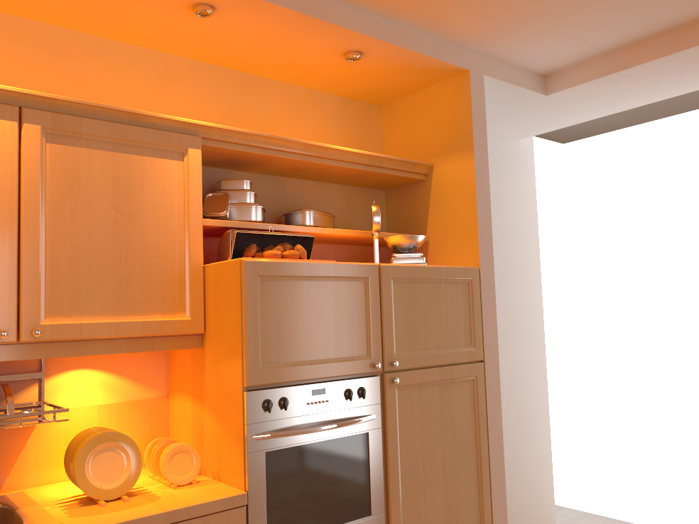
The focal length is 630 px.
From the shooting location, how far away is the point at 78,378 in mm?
2261

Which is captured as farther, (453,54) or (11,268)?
(453,54)

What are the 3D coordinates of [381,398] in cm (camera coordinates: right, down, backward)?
(12, 52, -239)

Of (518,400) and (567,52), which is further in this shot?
(518,400)

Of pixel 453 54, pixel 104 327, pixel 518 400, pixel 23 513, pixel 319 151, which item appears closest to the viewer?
pixel 23 513

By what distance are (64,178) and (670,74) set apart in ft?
8.96

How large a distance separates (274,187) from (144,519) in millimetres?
1544

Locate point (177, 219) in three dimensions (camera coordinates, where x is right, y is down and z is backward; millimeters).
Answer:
(-602, -151, -2212)

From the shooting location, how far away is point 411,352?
2.50 meters

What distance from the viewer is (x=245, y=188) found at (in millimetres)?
2541

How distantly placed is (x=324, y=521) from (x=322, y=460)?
207 millimetres

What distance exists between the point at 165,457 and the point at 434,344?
1.13 meters

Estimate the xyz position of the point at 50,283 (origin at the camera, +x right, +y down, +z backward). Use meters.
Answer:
(-0.92, 0.07, -1.93)

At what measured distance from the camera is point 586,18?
103 inches

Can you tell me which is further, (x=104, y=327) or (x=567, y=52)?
(x=567, y=52)

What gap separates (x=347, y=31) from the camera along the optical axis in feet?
8.03

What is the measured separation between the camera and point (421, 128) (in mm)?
3108

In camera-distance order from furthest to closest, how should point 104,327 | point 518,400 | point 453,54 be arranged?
point 518,400 > point 453,54 > point 104,327

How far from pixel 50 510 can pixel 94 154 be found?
3.62ft

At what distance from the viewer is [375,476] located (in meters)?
2.32

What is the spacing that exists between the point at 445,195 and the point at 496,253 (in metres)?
1.03

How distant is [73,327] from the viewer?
76.8 inches

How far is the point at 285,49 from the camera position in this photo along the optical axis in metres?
2.59
